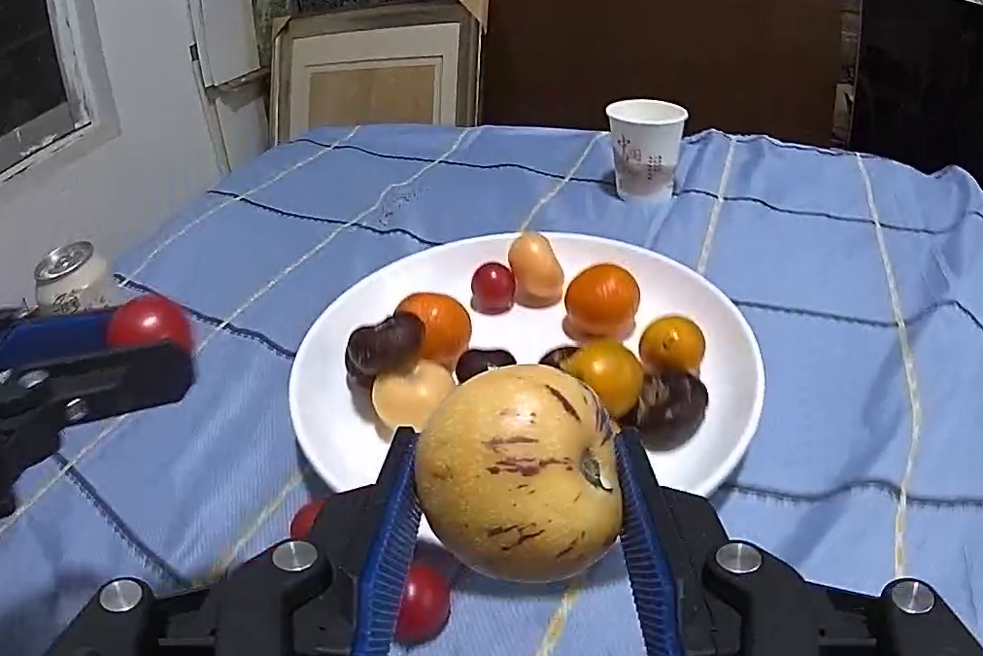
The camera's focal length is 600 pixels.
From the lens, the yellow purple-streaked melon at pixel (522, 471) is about 9.7cm away.
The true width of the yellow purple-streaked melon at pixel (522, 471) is 3.7cm.
